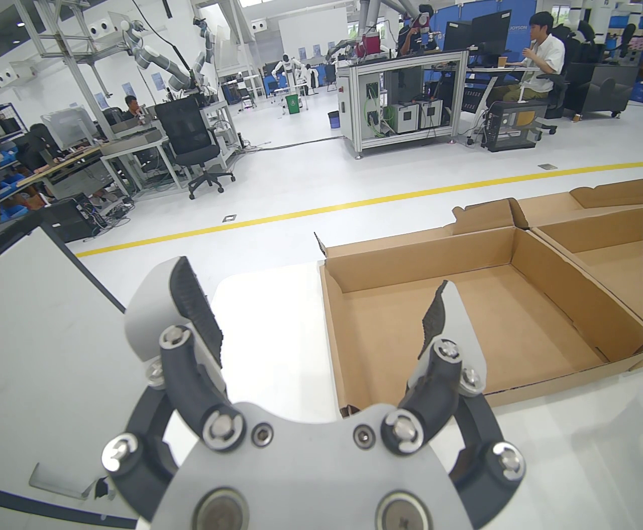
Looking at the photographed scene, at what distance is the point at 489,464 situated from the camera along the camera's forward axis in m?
0.059

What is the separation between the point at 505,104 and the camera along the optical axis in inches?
88.49

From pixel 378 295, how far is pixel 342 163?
107.09 inches

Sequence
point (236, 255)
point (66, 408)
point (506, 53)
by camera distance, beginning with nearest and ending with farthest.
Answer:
point (66, 408), point (236, 255), point (506, 53)

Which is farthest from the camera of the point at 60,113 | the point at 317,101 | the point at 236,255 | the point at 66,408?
the point at 317,101

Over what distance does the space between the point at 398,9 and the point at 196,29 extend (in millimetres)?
2858

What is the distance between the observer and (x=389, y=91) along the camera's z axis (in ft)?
9.111

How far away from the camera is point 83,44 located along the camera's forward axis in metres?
2.719

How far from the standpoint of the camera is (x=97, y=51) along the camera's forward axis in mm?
2738

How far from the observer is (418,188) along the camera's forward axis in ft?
6.799

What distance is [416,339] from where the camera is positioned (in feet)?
1.048

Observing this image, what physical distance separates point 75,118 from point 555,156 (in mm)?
5562

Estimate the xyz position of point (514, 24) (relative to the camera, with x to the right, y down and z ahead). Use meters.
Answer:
(2.159, -2.611, 2.217)

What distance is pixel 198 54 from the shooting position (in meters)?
3.440

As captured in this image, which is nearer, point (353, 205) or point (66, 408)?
point (66, 408)

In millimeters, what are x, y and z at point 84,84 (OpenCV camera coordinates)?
(-2977, -2390, 2795)

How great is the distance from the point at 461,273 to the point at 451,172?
227.0cm

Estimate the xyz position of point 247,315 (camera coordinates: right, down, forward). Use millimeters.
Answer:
(-114, 82, 416)

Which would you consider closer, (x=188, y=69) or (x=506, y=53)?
(x=506, y=53)

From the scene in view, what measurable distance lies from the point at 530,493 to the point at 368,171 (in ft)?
8.675

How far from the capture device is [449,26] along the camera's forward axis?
2.460 meters

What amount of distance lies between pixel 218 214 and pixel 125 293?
107.0cm

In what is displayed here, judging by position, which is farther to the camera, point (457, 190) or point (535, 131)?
point (535, 131)
